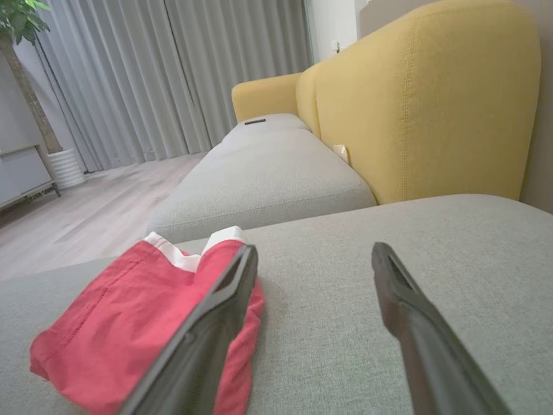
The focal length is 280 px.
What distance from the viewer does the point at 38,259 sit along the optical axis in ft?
5.079

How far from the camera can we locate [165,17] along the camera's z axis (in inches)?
131.59

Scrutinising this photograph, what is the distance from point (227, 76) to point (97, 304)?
146.28 inches

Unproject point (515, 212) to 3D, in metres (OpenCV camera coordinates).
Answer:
(0.337, 0.005, 0.361)

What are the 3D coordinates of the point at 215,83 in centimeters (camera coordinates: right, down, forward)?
(-70.6, -145.9, 359.2)

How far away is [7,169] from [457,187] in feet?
10.062

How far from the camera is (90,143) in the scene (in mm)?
3799

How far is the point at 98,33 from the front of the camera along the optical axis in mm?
3409

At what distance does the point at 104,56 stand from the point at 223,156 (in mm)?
3278

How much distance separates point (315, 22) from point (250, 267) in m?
3.269

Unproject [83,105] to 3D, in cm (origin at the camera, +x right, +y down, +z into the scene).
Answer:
(-224.0, -118.5, 363.5)

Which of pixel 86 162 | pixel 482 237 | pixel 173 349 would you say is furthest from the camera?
pixel 86 162

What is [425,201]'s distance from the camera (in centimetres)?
44.8

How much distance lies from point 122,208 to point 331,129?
1592mm

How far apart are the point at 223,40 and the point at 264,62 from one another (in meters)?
0.498

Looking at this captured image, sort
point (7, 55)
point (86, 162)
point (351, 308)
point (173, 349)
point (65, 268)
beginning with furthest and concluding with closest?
point (86, 162), point (7, 55), point (65, 268), point (351, 308), point (173, 349)

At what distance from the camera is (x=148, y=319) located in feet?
0.762

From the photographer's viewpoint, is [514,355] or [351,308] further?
[351,308]

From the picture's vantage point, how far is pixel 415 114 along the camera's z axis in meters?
0.534

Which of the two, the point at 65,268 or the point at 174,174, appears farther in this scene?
the point at 174,174

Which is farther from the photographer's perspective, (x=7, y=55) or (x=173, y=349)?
(x=7, y=55)

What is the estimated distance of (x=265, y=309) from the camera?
26.0 centimetres

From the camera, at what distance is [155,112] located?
3670 mm
